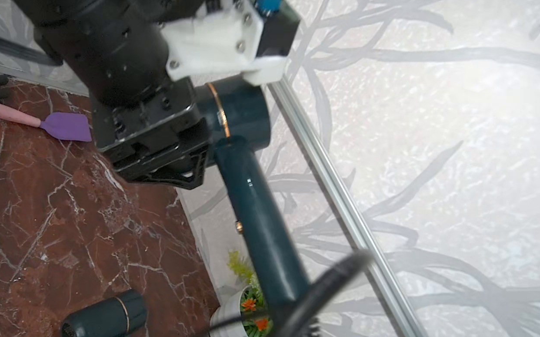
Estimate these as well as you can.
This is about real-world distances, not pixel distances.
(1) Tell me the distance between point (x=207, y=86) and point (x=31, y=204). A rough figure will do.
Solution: 45 cm
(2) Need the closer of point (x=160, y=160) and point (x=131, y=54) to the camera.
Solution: point (x=131, y=54)
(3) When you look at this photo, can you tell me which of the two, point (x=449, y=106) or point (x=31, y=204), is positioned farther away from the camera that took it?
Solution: point (x=449, y=106)
